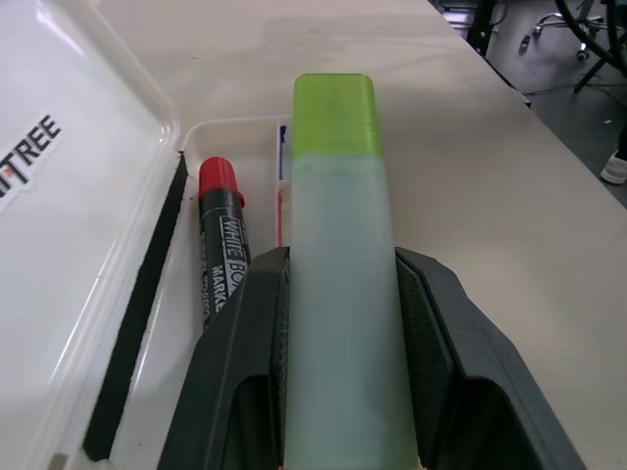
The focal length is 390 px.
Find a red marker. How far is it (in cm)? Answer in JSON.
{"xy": [222, 246], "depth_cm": 14.0}
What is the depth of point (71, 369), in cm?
10.5
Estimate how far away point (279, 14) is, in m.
0.392
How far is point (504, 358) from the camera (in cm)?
6.0
